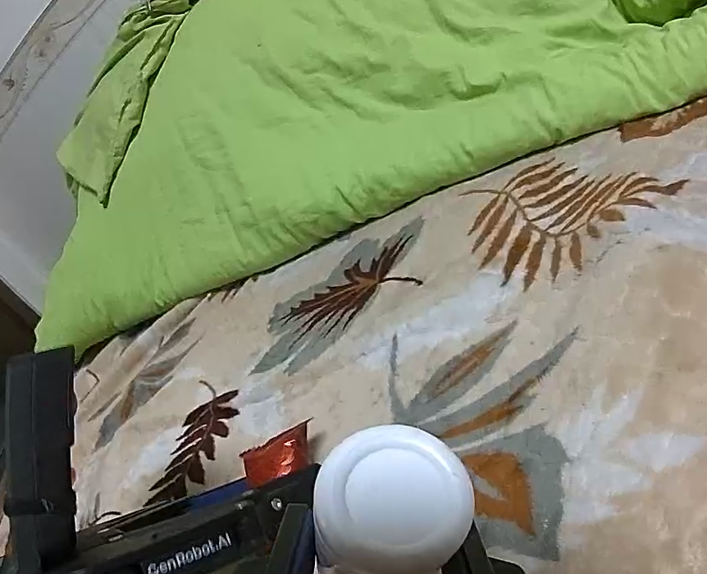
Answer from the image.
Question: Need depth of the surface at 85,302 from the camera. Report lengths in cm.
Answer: 61 cm

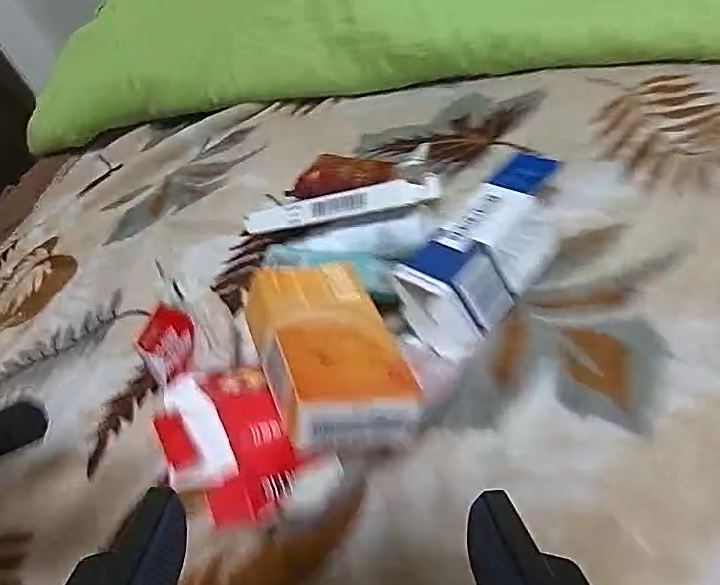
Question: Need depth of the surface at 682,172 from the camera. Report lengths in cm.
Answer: 32 cm

